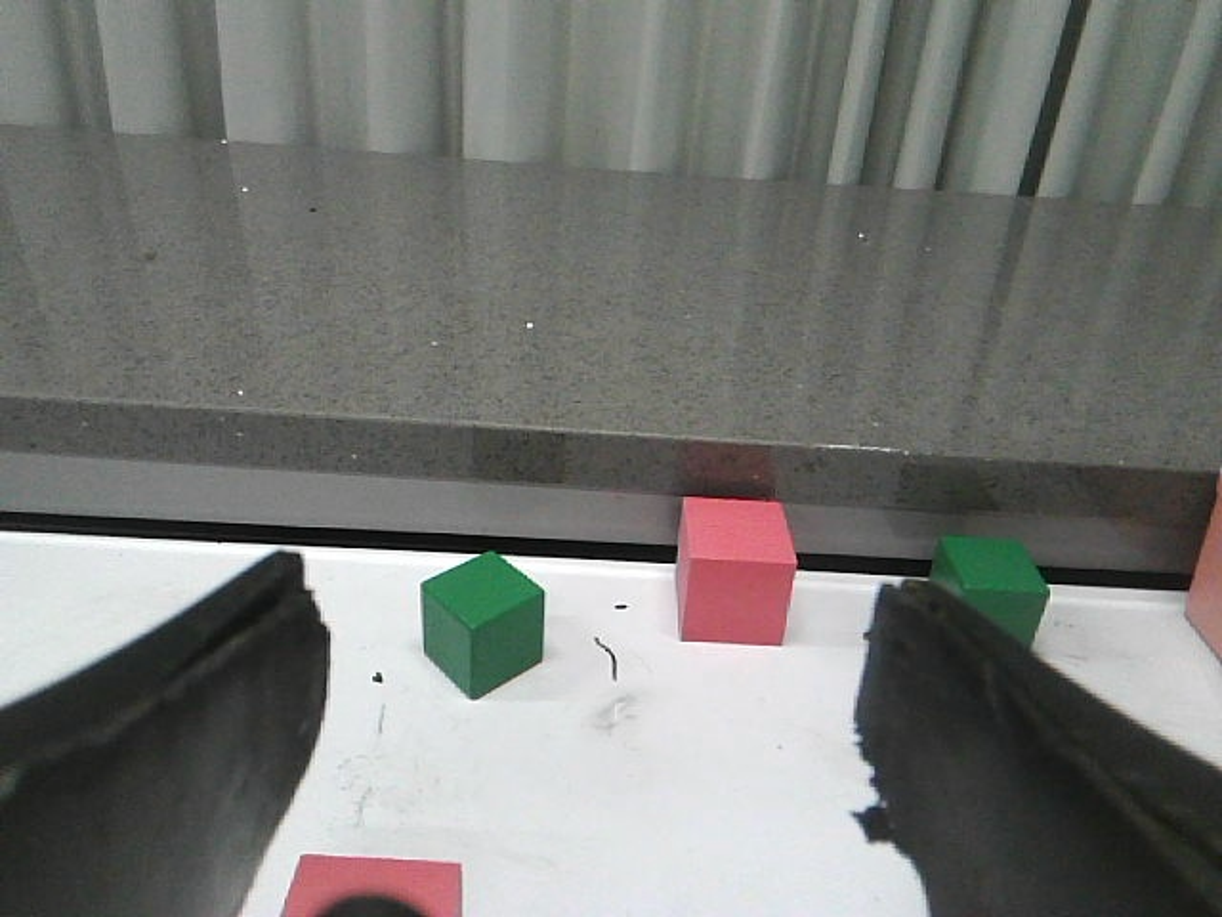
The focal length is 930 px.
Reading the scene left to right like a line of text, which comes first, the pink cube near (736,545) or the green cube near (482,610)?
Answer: The green cube.
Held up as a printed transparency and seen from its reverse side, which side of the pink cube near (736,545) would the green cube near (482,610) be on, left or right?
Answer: Right.
